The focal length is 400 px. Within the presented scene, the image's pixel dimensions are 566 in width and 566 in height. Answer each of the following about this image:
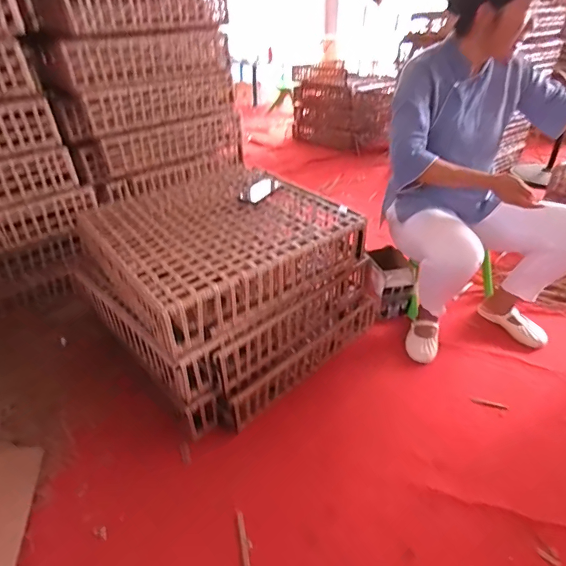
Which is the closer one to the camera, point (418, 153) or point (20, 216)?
point (418, 153)

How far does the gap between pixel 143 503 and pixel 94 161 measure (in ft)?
3.871

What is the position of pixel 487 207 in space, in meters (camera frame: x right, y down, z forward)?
(0.665, -0.245, 1.289)

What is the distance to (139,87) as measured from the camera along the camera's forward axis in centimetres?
136.1

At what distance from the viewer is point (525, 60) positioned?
3.892 feet

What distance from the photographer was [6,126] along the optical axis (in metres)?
1.162

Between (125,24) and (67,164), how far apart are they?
0.498 metres

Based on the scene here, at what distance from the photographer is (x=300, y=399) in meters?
1.130

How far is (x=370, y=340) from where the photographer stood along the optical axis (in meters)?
1.378

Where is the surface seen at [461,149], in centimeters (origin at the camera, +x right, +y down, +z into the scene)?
(56.2, -42.2, 125.1)

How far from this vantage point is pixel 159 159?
60.69 inches

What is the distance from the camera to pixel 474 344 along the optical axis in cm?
134.9

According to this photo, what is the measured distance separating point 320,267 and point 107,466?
2.475 ft

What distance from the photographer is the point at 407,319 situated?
1476 mm

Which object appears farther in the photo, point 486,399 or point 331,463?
point 486,399

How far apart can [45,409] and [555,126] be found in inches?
72.42

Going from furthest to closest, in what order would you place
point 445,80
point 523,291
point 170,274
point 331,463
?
point 523,291
point 445,80
point 331,463
point 170,274

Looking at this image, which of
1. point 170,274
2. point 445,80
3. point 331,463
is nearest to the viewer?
point 170,274

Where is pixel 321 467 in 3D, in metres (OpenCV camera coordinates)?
(0.097, 0.466, 1.001)

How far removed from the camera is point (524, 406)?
3.673ft

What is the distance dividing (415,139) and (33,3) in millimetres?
1194

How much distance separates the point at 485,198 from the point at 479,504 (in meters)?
0.892

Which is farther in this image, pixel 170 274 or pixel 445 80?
pixel 445 80
